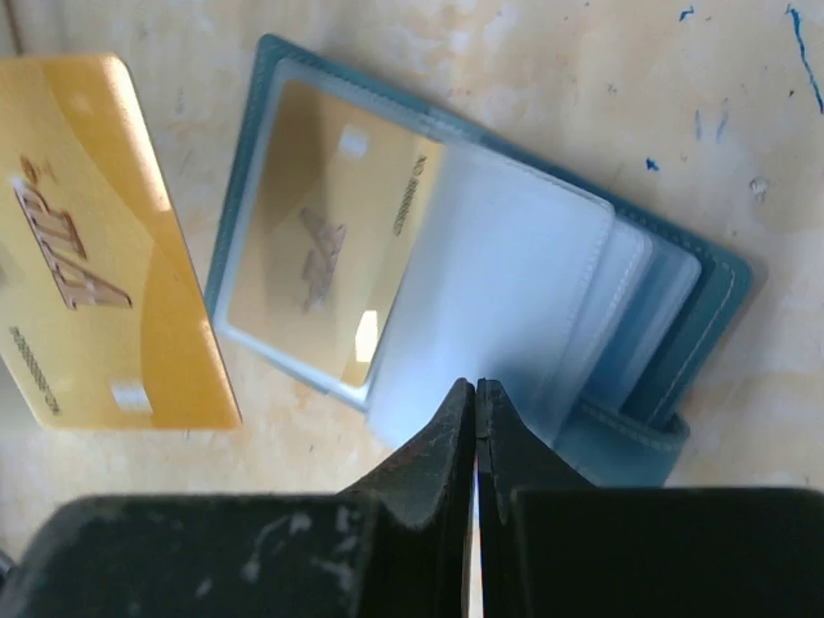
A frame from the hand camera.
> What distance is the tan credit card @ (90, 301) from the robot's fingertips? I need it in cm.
9.2
